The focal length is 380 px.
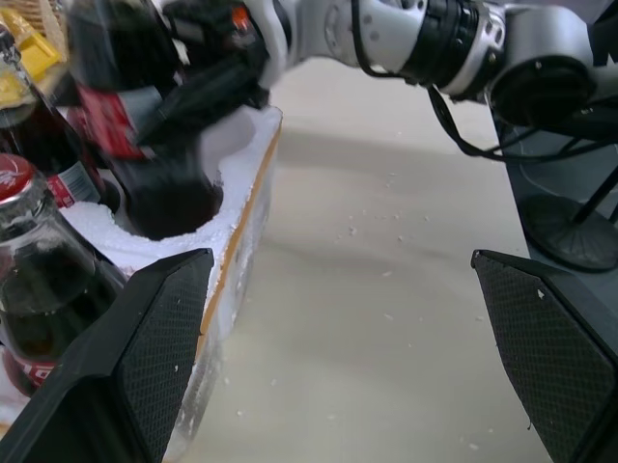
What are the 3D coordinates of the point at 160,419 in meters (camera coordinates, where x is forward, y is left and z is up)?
(0.069, 0.027, -0.034)

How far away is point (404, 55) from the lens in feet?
0.816

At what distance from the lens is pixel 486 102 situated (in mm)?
282

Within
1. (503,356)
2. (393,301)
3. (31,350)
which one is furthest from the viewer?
(393,301)

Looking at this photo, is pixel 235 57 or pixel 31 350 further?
pixel 235 57

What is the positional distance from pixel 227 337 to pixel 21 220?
0.588ft

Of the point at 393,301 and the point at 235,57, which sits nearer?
the point at 235,57

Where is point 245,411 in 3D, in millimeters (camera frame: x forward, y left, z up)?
(241, 39, -112)

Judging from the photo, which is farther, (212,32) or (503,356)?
(212,32)

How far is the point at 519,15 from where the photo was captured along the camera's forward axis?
9.76 inches

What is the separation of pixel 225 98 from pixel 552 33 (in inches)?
8.22

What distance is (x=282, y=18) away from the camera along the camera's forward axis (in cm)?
21.4

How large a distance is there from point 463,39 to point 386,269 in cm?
18.0

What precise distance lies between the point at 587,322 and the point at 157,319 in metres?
0.074

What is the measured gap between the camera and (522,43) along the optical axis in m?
0.242

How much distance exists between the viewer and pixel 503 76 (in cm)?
25.0

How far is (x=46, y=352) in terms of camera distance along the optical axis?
0.137m

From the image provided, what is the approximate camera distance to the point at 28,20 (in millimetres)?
478

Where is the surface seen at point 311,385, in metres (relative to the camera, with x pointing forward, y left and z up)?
(0.255, -0.002, -0.102)

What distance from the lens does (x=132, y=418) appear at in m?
0.060

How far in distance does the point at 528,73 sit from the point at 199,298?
0.832ft

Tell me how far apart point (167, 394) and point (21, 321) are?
0.300ft

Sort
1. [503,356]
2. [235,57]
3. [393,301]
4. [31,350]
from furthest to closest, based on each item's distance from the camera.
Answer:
[393,301] → [235,57] → [31,350] → [503,356]
